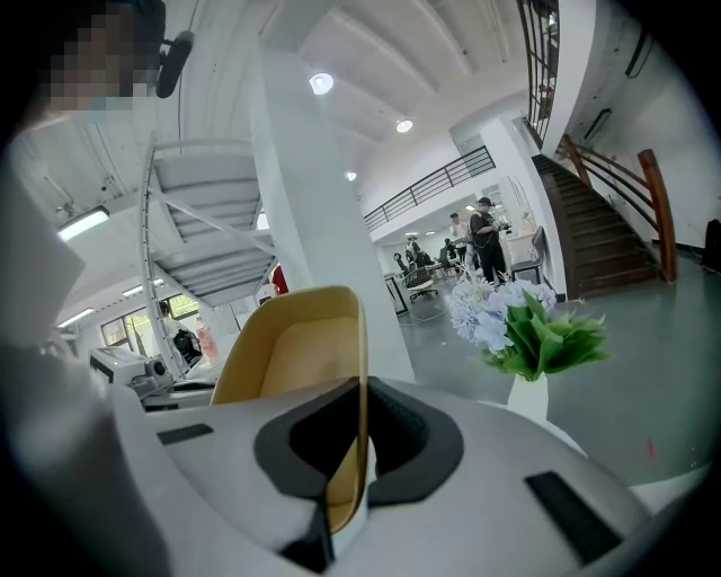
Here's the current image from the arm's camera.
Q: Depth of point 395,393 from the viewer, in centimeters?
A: Roughly 7.7 cm.
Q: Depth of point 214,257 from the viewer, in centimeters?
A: Roughly 60.3 cm.
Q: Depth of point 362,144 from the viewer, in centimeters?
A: Roughly 403.0 cm.
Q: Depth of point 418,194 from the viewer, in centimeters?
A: Roughly 451.4 cm.
